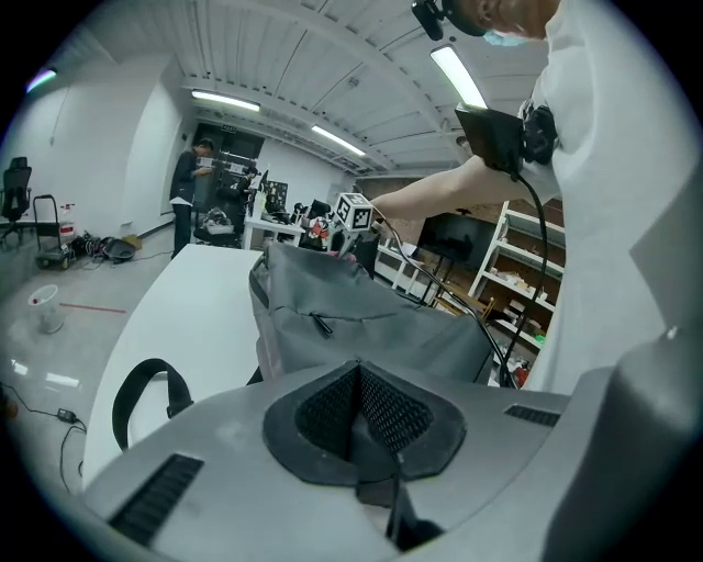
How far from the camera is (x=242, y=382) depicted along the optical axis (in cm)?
15.6

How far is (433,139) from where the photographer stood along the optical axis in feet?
7.247

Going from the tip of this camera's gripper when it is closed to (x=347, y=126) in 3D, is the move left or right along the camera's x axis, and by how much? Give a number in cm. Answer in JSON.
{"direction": "left", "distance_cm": 17.2}

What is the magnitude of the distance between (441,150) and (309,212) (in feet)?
8.776

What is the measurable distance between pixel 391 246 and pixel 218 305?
11.981ft

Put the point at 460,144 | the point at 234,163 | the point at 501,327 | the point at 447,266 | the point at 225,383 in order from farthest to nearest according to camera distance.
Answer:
the point at 234,163 > the point at 447,266 > the point at 501,327 > the point at 460,144 > the point at 225,383

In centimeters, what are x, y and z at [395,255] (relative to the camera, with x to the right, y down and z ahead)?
(73.5, -46.5, 297.7)

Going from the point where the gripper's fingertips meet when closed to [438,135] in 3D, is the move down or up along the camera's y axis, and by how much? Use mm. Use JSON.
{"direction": "up", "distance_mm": 2172}

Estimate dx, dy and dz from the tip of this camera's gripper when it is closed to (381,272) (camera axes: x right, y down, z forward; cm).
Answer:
(61.3, -24.0, 383.9)

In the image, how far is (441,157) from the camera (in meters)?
2.649

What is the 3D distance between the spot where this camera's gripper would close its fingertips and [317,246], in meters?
2.619

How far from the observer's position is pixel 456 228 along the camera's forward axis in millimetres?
2378

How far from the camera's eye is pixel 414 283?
3.229 m

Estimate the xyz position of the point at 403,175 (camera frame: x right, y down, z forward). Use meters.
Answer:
(1.151, -2.547, 3.533)

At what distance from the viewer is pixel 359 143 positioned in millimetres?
3085

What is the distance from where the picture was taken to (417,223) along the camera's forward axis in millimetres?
3330

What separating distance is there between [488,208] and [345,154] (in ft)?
11.502

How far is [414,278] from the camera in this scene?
3.103 meters

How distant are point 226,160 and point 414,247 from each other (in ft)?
16.752

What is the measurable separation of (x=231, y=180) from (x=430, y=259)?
5.220 metres

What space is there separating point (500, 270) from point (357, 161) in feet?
13.699

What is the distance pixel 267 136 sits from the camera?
3.231 m

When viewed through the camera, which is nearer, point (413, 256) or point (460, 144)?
point (460, 144)

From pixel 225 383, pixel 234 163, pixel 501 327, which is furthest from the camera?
pixel 234 163

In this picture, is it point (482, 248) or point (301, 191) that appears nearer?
point (482, 248)

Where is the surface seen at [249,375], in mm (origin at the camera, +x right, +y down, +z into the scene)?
(-131, 119, 169)

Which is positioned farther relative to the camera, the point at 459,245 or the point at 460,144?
the point at 459,245
